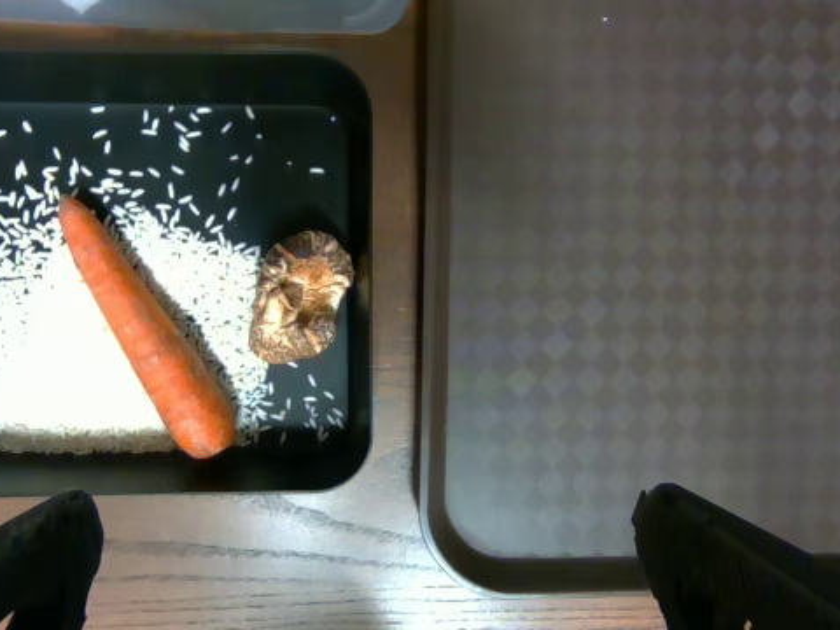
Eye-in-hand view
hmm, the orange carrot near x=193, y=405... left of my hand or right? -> left
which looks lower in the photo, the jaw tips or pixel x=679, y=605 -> pixel x=679, y=605
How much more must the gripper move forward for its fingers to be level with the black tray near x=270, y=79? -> 21.2 cm
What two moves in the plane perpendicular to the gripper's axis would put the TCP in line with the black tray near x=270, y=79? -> left by 4.6 cm / up by 5.5 cm
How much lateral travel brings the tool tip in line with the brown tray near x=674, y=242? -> right by 15.5 cm
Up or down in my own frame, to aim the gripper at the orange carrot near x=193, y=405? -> down
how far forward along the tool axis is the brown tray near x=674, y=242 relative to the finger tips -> 20.4 cm
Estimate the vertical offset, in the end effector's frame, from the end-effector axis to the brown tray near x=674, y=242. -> down by 2.1 cm
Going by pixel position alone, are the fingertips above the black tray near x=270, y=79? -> no
